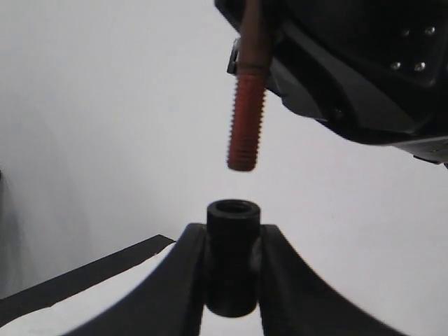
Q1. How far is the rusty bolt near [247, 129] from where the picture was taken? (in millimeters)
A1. Approx. 81 millimeters

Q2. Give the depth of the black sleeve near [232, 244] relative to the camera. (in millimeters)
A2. Approx. 101 millimeters

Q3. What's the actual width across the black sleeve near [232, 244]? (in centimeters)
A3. Approx. 1.3 centimeters

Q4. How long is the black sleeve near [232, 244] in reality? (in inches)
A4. Approx. 1.4 inches

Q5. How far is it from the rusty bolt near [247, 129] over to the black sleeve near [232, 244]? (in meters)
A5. Approx. 0.038 meters

